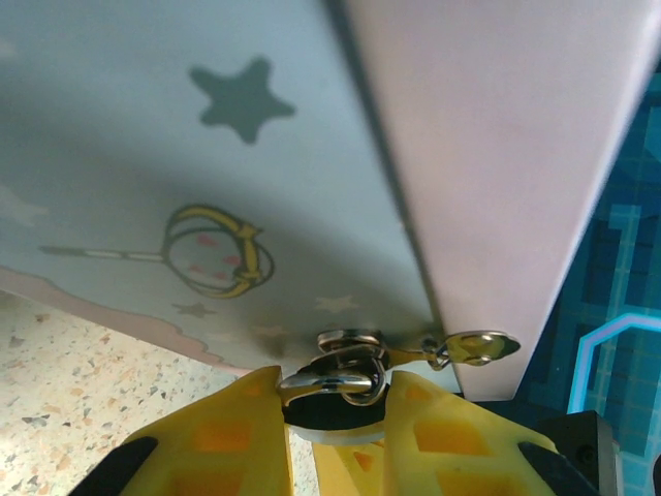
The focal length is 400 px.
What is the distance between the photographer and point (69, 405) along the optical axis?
0.359 ft

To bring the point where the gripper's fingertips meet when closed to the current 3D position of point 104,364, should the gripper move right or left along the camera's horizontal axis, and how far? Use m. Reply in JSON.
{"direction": "left", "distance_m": 0.068}

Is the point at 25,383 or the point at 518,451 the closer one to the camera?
the point at 518,451

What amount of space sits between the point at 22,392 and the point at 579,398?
0.67 metres

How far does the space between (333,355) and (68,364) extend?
76mm

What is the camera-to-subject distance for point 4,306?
3.63 inches

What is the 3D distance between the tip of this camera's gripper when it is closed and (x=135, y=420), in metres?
0.08

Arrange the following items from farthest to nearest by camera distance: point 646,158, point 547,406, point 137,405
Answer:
1. point 547,406
2. point 646,158
3. point 137,405

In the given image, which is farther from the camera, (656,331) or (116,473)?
(656,331)

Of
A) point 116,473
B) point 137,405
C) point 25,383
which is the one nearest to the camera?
point 116,473

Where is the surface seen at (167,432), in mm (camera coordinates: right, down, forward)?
(-26, 30, 65)

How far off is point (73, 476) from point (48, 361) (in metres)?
0.04

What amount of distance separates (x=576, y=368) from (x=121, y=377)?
631 millimetres

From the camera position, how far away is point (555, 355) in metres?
0.59

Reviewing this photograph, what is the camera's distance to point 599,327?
22.03 inches

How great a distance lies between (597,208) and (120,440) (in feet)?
2.04

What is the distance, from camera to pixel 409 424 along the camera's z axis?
2.70 inches

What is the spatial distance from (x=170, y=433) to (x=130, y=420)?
0.260 ft

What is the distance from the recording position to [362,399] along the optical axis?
7.8 cm

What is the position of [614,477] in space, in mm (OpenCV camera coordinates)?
(95, 77, 133)

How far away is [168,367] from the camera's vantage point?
5.53 inches

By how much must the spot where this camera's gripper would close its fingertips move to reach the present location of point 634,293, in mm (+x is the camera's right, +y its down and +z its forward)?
(412, 29, 447)

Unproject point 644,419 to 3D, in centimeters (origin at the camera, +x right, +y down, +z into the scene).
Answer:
(42.6, 23.2, 53.9)

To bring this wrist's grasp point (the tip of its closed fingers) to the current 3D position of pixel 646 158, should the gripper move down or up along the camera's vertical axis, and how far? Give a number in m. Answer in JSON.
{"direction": "up", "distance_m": 0.152}

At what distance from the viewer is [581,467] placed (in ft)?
0.44

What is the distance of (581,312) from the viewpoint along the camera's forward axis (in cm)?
56.9

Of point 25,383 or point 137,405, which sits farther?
point 137,405
